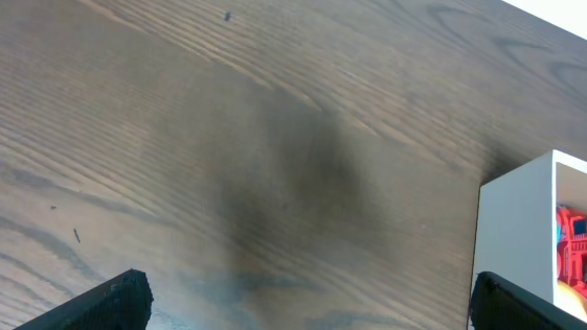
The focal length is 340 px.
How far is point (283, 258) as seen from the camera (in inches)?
12.53

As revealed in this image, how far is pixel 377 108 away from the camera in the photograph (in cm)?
40.5

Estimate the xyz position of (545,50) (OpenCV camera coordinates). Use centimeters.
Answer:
(38.6, -17.5, 50.1)

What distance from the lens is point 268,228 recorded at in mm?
327

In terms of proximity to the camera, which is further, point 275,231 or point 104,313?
point 275,231

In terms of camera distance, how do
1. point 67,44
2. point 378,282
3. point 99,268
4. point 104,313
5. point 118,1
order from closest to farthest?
point 104,313 < point 99,268 < point 378,282 < point 67,44 < point 118,1

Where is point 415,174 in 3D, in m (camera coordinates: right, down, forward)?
(0.138, 0.011, 0.378)

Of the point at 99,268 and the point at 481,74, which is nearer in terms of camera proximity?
the point at 99,268

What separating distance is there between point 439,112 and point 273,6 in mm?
252

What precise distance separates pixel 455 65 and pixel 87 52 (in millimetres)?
449

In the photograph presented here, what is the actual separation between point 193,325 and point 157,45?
0.968 feet

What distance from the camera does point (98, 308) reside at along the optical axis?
7.9 centimetres

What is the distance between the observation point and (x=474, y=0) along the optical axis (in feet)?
1.70

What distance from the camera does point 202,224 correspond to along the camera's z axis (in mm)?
318

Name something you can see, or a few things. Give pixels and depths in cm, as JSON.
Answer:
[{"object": "container", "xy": [513, 253], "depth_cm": 28.5}]

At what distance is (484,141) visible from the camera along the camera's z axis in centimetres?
41.4

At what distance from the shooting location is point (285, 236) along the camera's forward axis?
0.33 metres

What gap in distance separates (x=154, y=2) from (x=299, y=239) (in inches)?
12.84
